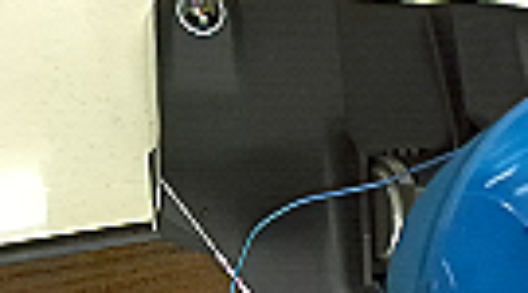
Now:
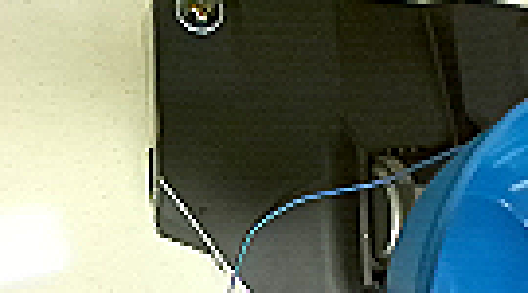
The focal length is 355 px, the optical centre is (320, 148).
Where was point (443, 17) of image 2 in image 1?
[444, 18]
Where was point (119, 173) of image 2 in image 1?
[120, 174]
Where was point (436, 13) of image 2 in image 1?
[436, 14]
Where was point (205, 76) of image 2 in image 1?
[206, 77]
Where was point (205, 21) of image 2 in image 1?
[206, 22]
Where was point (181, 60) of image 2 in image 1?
[183, 61]
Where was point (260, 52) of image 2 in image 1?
[261, 53]
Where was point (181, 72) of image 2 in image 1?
[183, 73]
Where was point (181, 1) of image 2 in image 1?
[182, 1]
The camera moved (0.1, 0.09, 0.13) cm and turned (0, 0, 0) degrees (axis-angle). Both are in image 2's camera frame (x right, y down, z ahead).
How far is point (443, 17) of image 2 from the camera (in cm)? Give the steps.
Same point in image 1: (444, 18)
Lens distortion: small
Without the rotation = (444, 18) rotated by (0, 0, 0) degrees = (444, 18)
Parallax in x = 444 − 443 = 1 px, too small to triangulate
Estimated depth ≈ 54.9 cm
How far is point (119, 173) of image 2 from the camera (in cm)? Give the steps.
Same point in image 1: (120, 174)
Lens distortion: small
Without the rotation = (120, 174) rotated by (0, 0, 0) degrees = (120, 174)
Parallax in x = 120 − 119 = 1 px, too small to triangulate
Estimated depth ≈ 65.5 cm
